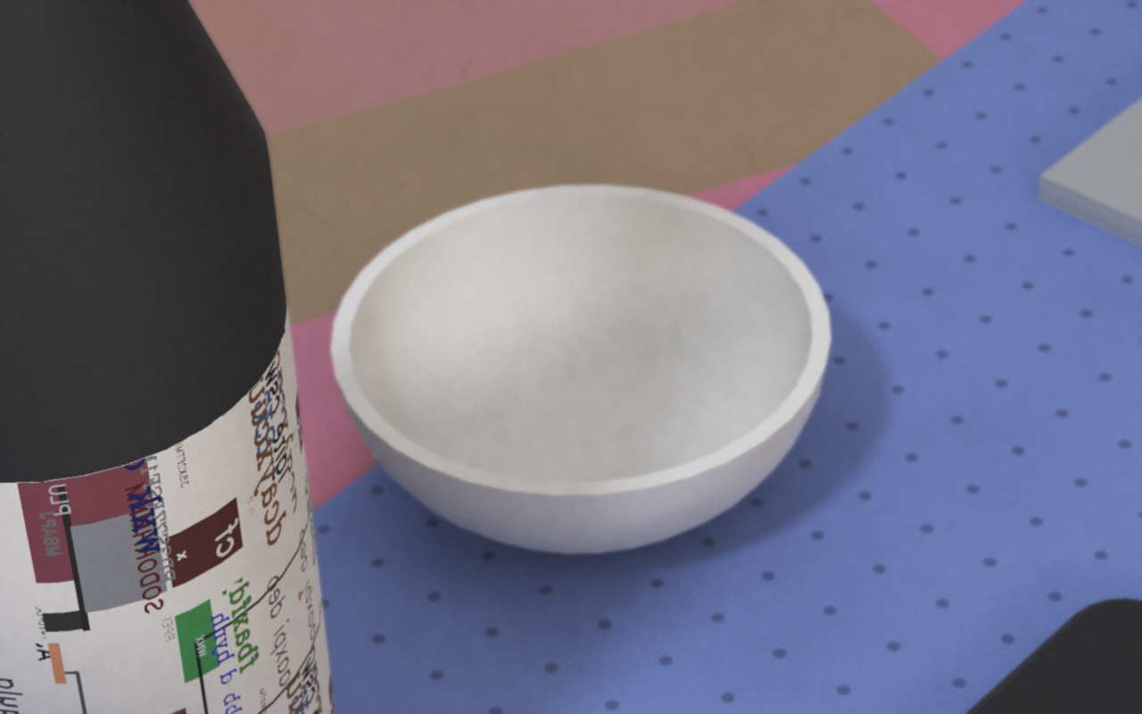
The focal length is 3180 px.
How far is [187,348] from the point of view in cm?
37.5

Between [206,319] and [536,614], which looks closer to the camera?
[206,319]

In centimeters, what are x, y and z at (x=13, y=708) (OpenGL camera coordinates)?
(-7.0, -4.4, -40.1)

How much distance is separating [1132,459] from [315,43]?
205 millimetres

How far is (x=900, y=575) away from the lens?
527 millimetres

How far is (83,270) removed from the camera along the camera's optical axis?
36.2cm

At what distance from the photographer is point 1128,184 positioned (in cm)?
60.1

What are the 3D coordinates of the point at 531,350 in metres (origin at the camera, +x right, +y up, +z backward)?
(-0.007, 0.001, -0.566)

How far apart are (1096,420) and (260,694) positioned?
0.646 feet

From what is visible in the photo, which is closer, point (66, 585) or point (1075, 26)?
point (66, 585)

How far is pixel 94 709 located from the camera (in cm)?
40.0

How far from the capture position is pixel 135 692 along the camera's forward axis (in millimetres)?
400

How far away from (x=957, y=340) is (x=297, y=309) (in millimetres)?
122

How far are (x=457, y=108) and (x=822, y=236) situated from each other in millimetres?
85

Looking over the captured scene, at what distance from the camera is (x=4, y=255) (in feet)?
1.179

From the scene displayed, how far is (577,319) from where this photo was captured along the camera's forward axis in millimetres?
568

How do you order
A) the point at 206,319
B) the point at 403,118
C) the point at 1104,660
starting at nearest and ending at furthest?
1. the point at 206,319
2. the point at 1104,660
3. the point at 403,118

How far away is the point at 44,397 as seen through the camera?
0.369m

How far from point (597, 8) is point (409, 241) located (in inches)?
5.10

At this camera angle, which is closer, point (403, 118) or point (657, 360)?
point (657, 360)

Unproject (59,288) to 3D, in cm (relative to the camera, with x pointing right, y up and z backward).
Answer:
(-5.8, 0.8, -36.2)

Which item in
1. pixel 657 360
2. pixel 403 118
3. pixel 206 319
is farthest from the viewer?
pixel 403 118

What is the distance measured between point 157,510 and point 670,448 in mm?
177
